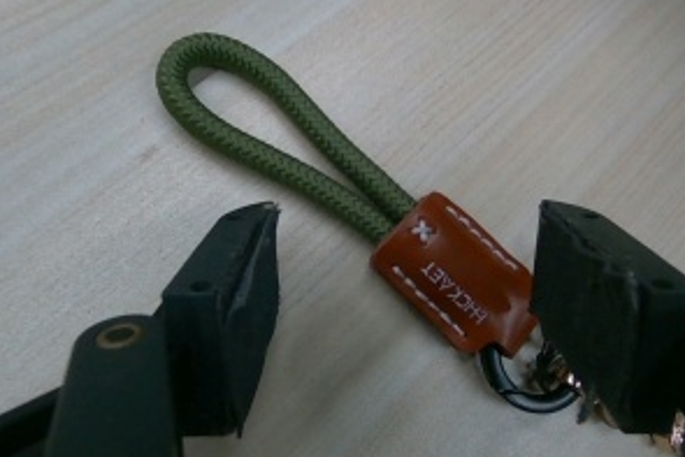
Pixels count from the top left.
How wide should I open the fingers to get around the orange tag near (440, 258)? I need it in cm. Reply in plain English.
Side to side, the width of the orange tag near (440, 258) is about 2.4 cm.
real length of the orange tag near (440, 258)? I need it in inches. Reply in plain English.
In real life, the orange tag near (440, 258) is about 1.5 in long.
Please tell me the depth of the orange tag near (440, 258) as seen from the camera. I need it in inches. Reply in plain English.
The estimated depth of the orange tag near (440, 258) from the camera is 4.5 in.
